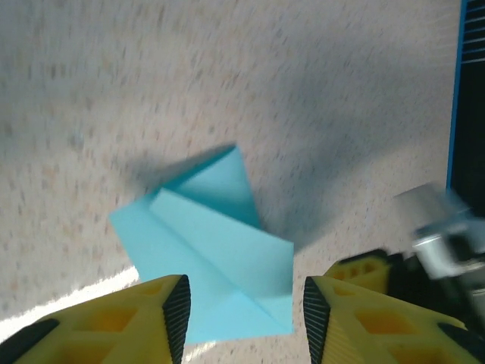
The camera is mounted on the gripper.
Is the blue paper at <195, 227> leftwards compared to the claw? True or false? True
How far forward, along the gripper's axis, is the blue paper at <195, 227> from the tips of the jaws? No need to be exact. Approximately 9 cm
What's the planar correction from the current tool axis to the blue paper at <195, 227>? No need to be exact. 3 cm left, 4 cm down
